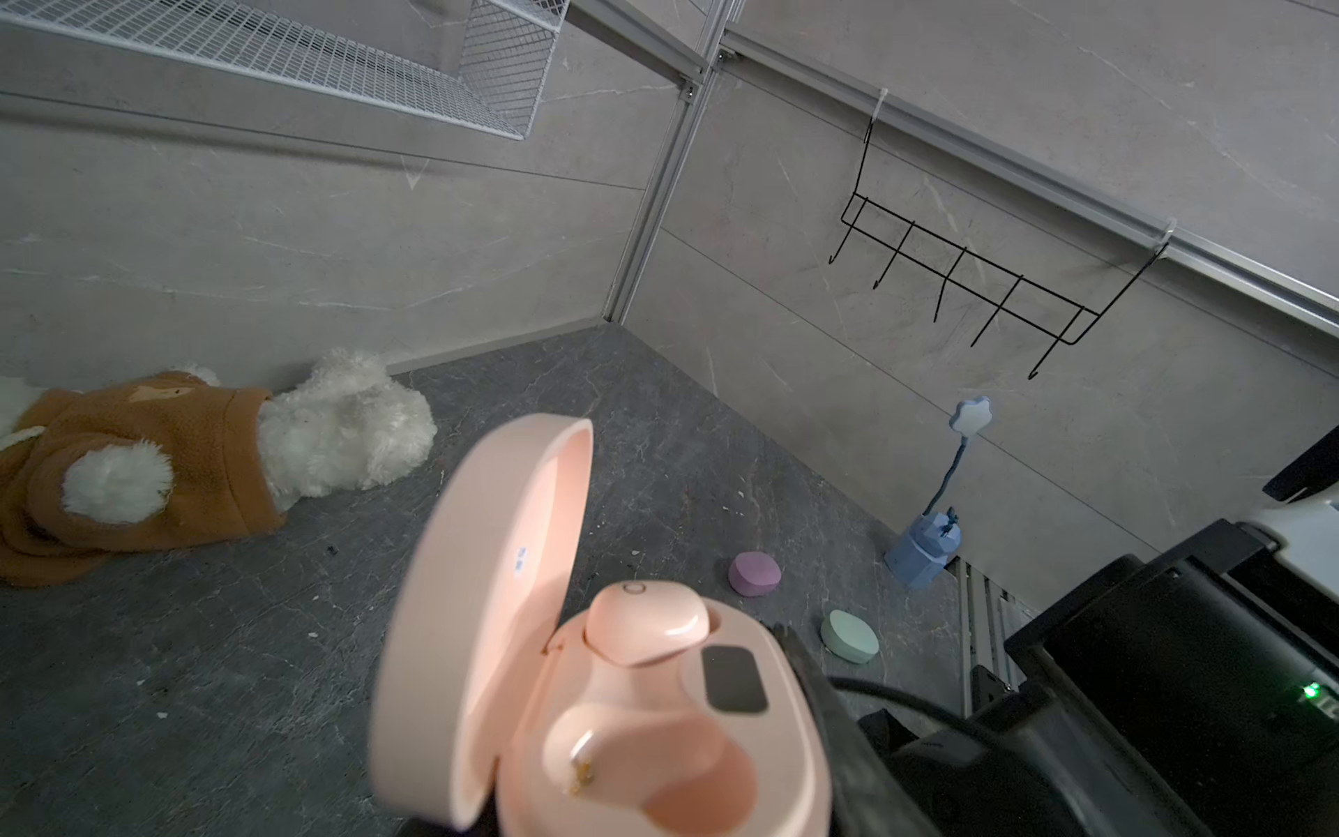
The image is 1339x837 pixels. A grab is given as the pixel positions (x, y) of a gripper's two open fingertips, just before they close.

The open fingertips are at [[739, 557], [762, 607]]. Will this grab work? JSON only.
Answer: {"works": true}

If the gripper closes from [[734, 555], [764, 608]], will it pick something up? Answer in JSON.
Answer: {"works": true}

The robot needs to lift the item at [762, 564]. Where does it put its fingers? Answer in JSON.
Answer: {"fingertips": [[739, 548], [773, 617]]}

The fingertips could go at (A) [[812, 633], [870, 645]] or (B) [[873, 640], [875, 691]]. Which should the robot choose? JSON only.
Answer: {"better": "A", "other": "misses"}

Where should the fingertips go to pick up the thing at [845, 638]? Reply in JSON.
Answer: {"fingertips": [[817, 612], [867, 671]]}

